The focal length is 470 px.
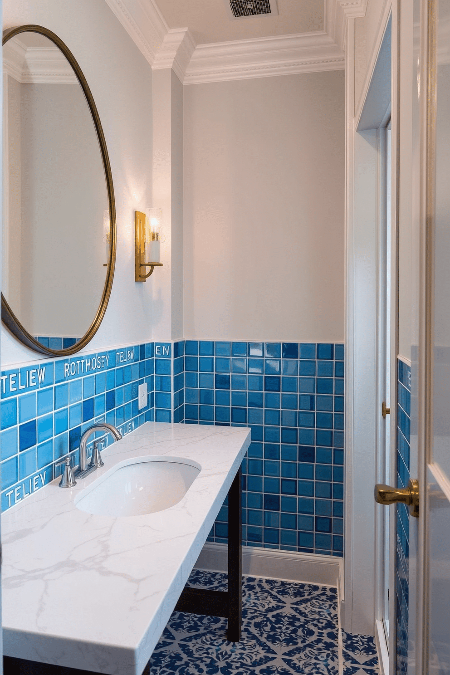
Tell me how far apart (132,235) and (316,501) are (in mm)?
1630

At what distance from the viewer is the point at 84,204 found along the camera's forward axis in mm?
1740

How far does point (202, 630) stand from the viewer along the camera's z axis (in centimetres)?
206

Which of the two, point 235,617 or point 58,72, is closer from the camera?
point 58,72

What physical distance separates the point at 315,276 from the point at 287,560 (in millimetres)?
1480

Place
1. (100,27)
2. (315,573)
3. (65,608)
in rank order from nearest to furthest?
(65,608), (100,27), (315,573)

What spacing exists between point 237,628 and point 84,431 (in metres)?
1.09

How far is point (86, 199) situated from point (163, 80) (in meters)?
1.02

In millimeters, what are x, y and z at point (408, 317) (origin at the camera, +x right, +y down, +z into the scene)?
(419, -45, 1080)

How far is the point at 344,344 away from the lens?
2.14m

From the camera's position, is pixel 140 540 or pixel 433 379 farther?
pixel 140 540

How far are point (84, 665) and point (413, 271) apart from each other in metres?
0.88

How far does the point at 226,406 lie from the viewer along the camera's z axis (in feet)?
8.39

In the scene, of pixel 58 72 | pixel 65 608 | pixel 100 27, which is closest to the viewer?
pixel 65 608

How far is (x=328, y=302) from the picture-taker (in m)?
2.42

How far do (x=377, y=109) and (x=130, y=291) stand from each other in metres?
1.25

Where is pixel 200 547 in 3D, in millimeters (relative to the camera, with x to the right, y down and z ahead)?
(-63, 534, 1202)

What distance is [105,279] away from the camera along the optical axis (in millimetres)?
1896

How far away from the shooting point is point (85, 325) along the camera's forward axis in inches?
68.3

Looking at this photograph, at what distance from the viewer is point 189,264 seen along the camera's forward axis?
2.60 meters

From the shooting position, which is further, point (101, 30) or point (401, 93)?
point (101, 30)

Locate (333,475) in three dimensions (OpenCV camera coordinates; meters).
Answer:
(0.56, 0.71, 2.43)

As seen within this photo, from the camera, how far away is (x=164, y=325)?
7.91 feet
